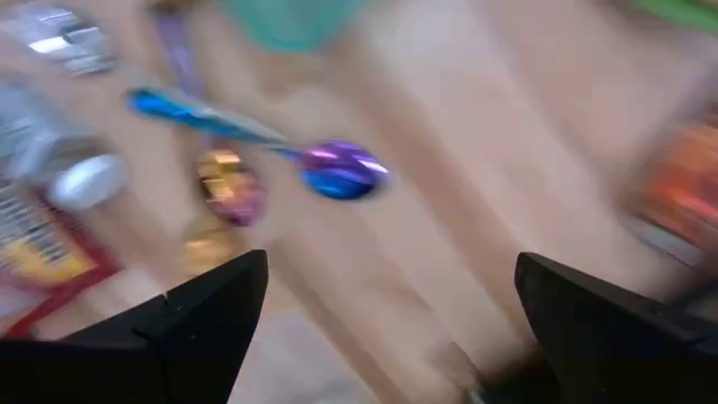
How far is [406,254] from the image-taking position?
0.964 ft

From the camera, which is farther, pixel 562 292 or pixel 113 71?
pixel 113 71

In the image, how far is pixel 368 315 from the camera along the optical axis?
30.7cm

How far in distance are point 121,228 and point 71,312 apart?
0.097 metres

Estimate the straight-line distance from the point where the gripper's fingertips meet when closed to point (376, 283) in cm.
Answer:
19.7

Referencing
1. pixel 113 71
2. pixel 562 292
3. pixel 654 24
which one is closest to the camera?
pixel 562 292

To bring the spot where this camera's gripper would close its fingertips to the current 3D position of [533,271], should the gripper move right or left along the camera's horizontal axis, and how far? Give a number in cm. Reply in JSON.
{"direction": "right", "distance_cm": 3.6}

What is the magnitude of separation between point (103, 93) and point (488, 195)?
308 mm

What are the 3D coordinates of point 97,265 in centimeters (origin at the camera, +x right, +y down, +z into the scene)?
(-20.6, 4.8, 28.4)

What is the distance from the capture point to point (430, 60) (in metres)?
0.263

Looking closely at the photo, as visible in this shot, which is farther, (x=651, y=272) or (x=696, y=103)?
(x=651, y=272)

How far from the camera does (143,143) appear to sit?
28.7 centimetres

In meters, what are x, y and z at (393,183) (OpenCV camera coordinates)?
(0.026, -0.016, 0.283)

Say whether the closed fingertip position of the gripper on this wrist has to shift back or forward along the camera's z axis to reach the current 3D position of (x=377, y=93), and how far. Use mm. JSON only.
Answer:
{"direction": "forward", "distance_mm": 161}

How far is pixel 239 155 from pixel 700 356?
0.277m

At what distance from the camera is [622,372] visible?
0.070 meters

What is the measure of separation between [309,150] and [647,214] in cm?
24.8

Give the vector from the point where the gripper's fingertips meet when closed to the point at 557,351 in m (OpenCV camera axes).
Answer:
(0.038, 0.018, -0.020)

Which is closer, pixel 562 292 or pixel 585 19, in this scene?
pixel 562 292

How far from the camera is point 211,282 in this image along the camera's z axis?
0.082 meters

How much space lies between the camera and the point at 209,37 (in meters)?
0.268

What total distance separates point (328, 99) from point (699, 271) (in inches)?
12.42

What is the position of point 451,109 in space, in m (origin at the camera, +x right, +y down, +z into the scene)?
(0.067, -0.070, 0.269)

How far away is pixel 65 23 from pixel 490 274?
14.37 inches

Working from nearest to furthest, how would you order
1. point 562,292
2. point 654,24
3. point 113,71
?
point 562,292
point 654,24
point 113,71

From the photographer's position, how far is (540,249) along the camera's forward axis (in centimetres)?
28.6

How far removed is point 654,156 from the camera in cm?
26.7
